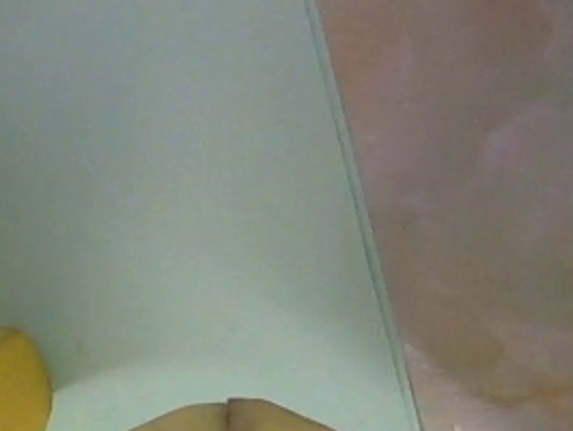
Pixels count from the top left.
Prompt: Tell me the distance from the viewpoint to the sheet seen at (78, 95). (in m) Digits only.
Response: 0.125

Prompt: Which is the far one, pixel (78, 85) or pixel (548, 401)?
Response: pixel (78, 85)

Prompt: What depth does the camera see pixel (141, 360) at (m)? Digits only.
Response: 0.137

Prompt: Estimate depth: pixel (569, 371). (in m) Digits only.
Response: 0.091

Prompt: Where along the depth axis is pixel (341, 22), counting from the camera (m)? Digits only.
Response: 0.092

